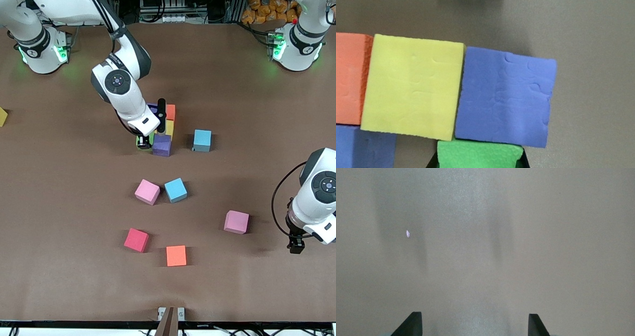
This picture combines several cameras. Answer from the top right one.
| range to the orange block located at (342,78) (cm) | 13 |
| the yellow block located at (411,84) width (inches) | 2 |
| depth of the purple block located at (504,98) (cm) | 13 |
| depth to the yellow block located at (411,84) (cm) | 13 |
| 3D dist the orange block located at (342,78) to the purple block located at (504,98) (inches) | 4 |
